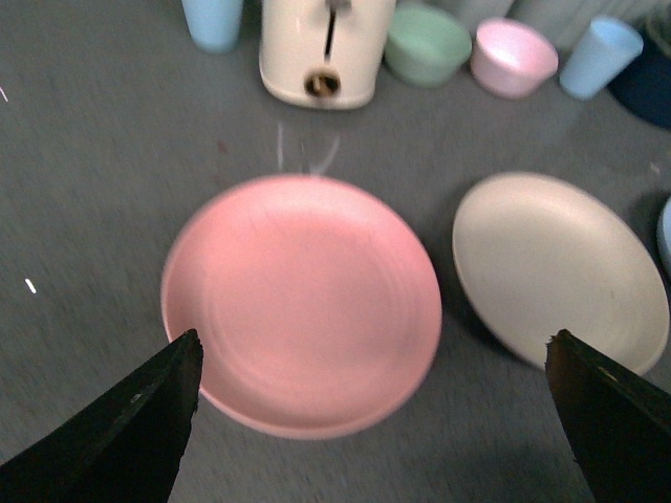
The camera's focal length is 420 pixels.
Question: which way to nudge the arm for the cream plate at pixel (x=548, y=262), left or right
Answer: I'm going with right.

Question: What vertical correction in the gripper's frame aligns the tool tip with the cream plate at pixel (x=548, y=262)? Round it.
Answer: Move 15 cm down.

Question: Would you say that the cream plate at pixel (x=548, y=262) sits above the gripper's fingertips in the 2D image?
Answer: Yes.

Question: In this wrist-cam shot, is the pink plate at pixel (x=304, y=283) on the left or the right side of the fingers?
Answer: Should be left.

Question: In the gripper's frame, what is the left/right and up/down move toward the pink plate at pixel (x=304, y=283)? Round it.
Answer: Go 4 cm left and 13 cm down.

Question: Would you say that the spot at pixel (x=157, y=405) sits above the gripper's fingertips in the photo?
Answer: No.

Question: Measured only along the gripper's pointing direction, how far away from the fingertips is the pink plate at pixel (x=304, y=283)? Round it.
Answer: Roughly 23 cm.

